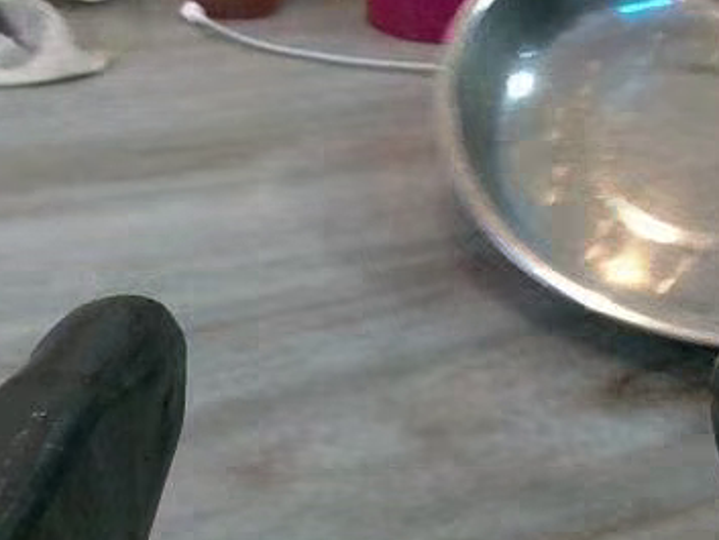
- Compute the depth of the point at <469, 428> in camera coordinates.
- around 0.17 metres
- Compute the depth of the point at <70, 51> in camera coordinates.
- around 0.36 metres
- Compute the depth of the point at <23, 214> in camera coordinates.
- around 0.25 metres
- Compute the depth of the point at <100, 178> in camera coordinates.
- around 0.28 metres
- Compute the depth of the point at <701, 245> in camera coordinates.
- around 0.22 metres
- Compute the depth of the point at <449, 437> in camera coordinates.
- around 0.17 metres
